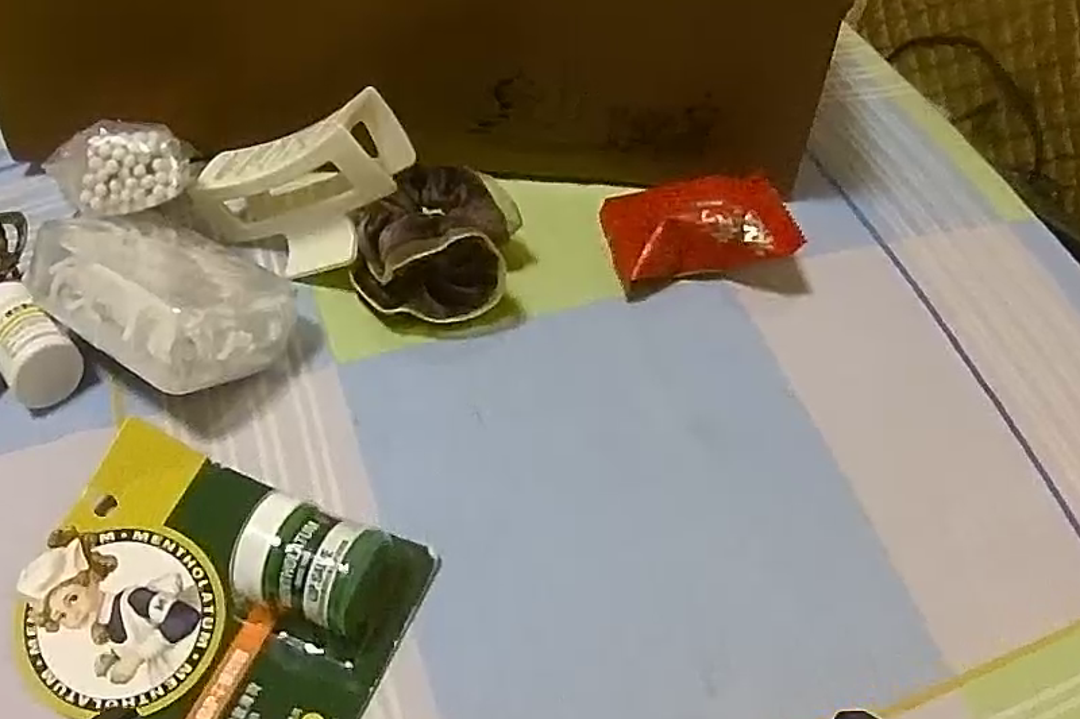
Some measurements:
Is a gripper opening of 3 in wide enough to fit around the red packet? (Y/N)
Y

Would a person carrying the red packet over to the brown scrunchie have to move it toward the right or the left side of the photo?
left

